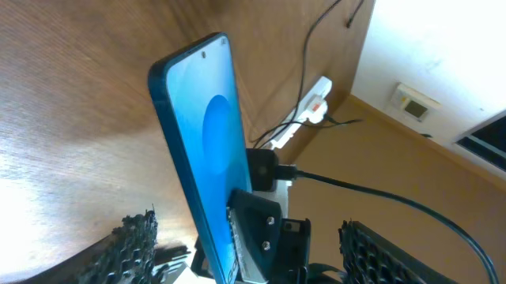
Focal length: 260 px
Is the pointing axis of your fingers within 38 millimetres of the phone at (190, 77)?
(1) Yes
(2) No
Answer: 2
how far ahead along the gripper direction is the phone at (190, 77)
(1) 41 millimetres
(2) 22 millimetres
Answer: 1
